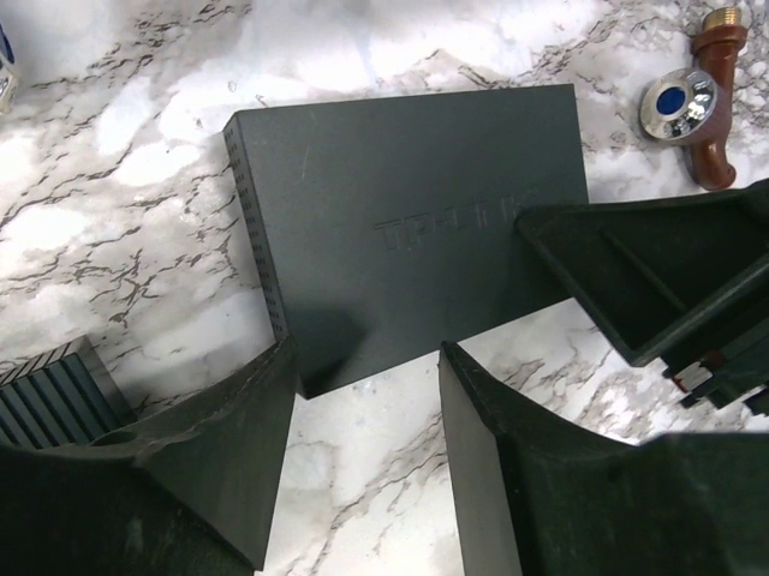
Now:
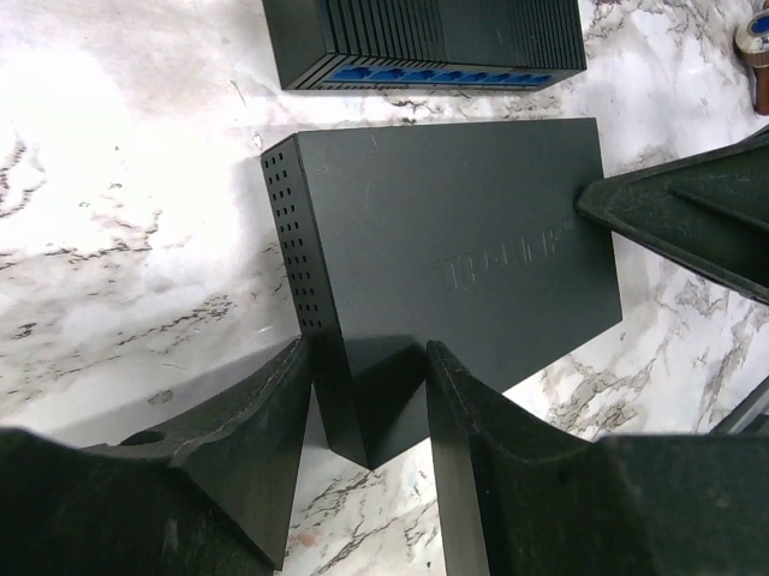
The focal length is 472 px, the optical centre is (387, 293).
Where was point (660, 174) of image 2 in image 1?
moved
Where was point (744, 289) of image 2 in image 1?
moved
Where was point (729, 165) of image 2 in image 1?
moved
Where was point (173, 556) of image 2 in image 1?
on the gripper
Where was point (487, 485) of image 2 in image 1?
on the gripper
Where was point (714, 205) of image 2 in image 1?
moved
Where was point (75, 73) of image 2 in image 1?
out of view
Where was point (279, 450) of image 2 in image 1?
on the gripper
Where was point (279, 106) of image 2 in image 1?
out of view
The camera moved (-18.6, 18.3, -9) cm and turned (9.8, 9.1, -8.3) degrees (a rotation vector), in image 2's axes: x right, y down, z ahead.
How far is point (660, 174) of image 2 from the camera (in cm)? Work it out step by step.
In image 1: it moved, so can't triangulate
Depth by eye ~ 18.9 cm
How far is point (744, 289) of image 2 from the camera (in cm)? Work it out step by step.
In image 1: it moved, so can't triangulate
Depth by eye ~ 17.8 cm
